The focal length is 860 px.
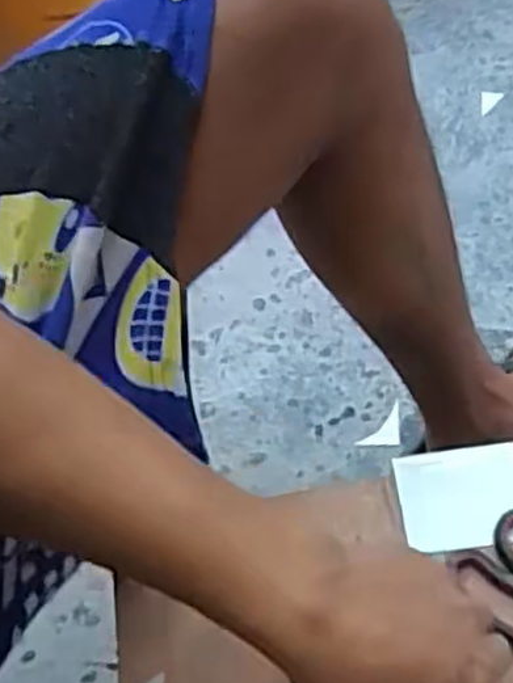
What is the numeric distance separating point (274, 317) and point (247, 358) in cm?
5.4

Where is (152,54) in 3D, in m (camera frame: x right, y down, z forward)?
(-0.048, -0.133, 0.389)

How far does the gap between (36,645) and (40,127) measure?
0.472 metres

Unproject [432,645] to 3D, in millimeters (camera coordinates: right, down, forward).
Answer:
(77, 130, 384)

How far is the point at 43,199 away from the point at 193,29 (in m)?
0.104

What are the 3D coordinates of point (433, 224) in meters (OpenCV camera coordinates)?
(0.112, -0.074, 0.527)

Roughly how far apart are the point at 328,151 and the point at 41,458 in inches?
8.98

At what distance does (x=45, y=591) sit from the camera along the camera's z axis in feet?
1.438

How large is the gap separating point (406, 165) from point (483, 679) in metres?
0.269

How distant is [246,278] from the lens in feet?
2.989

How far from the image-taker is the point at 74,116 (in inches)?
15.60

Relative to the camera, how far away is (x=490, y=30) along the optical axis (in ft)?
3.615

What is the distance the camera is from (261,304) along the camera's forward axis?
890 mm

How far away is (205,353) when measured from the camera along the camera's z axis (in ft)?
2.813

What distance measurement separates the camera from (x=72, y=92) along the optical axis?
400mm

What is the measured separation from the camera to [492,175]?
97.4 cm

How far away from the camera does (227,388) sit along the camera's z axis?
2.758 ft
